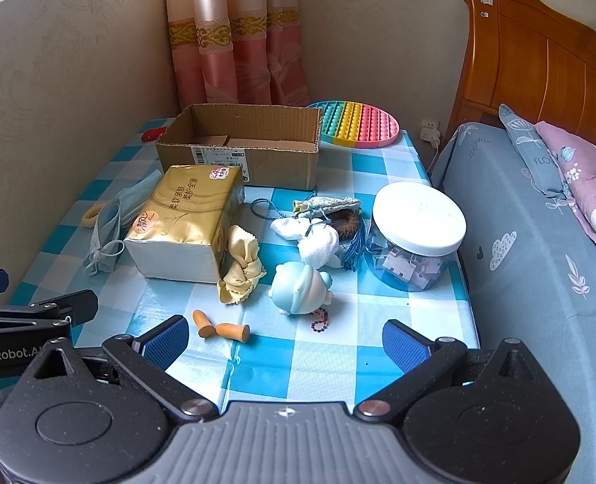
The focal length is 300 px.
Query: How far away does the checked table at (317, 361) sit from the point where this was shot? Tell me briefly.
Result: It's roughly 246 mm from the lens.
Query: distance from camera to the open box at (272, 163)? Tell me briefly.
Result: Around 379 mm.
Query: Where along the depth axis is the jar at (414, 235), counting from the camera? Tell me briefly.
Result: It's roughly 257 mm from the lens.
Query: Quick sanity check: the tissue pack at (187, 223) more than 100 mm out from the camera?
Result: Yes.
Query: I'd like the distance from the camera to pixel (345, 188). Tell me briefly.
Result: Approximately 419 mm.
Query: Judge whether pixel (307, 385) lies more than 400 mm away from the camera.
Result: No.
